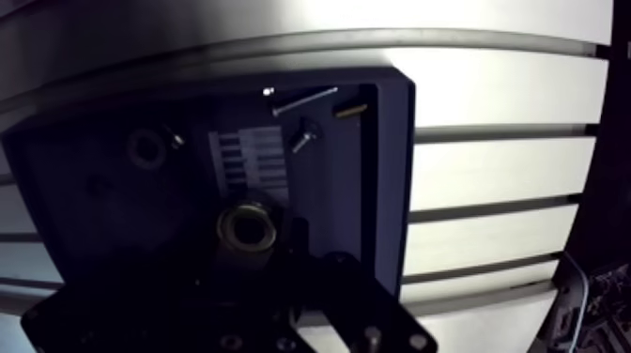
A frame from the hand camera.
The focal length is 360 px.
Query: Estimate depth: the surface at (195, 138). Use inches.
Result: 6.6 in
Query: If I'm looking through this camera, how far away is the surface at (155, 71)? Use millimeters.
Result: 161 mm
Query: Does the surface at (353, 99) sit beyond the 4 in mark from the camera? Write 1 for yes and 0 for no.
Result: 1
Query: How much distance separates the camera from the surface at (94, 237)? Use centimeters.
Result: 19.8 cm
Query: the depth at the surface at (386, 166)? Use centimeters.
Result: 15.2 cm
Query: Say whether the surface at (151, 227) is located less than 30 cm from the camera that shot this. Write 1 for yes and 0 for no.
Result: 1
